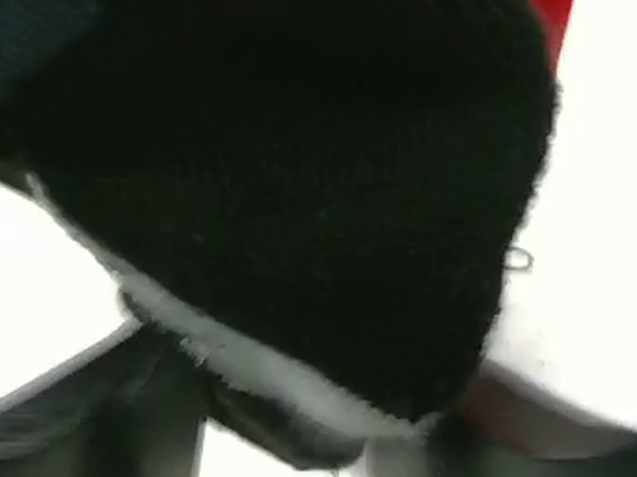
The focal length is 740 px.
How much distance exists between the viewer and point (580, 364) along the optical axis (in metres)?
0.235

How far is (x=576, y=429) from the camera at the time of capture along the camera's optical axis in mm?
74

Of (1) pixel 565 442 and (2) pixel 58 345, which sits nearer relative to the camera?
(1) pixel 565 442

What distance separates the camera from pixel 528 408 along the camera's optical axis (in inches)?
3.21

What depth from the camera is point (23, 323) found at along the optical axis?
34.4 centimetres

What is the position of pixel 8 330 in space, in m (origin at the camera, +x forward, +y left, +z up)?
(0.347, 0.149, -0.044)

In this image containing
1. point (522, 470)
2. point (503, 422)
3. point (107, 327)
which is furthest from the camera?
point (107, 327)

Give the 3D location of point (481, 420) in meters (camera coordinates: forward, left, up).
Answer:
(0.078, -0.017, -0.019)

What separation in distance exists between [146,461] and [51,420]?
0.042 feet

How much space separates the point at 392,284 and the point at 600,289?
190mm

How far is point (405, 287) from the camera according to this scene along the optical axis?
0.236 ft

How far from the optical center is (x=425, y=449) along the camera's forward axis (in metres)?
0.081

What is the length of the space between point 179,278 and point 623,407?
0.638 feet

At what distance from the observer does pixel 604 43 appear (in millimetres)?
276

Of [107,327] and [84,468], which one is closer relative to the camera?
[84,468]

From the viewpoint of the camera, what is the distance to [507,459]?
0.058 metres

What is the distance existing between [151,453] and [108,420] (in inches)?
0.51
